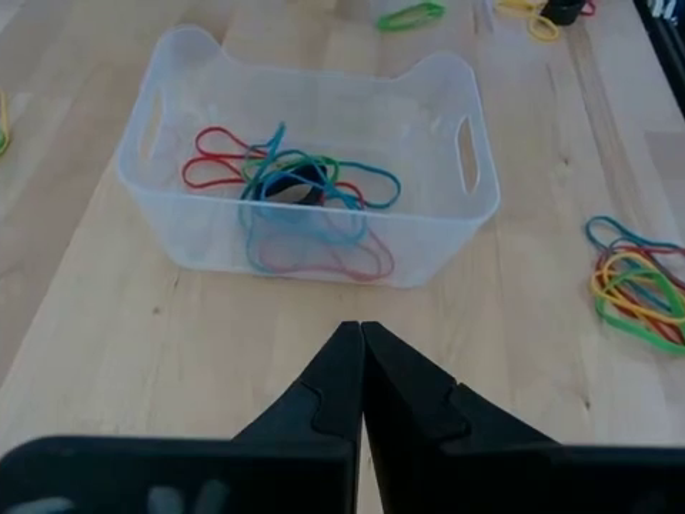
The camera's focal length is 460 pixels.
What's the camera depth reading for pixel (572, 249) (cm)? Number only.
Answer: 33.7
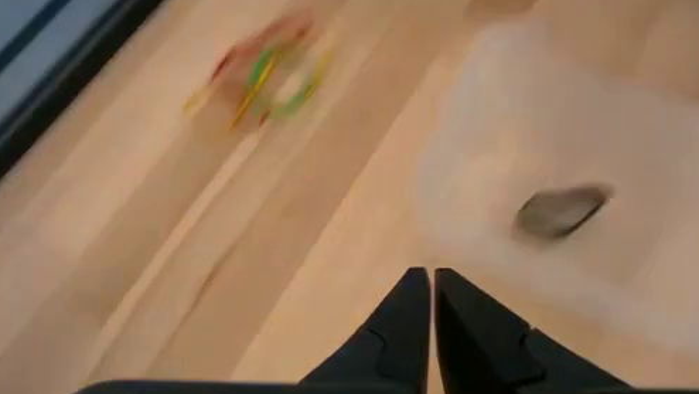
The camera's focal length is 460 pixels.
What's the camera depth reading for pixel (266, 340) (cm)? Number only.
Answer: 29.3
